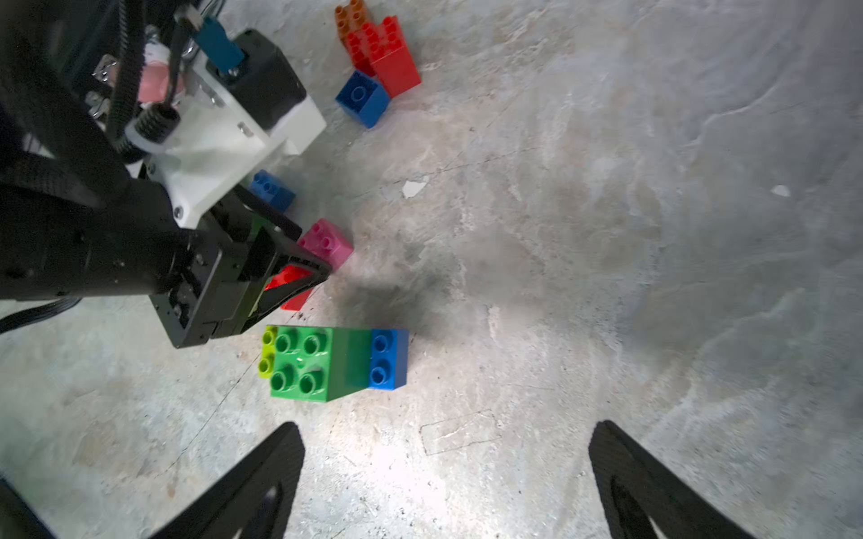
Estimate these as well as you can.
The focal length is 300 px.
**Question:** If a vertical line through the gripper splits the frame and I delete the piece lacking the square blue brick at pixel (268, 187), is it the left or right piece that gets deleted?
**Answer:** right

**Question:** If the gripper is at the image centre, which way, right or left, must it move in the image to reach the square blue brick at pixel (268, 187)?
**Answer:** left

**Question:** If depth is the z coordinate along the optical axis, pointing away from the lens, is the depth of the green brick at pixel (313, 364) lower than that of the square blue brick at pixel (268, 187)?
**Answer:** yes

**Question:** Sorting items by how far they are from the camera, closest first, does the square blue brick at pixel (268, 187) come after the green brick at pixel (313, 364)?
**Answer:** yes

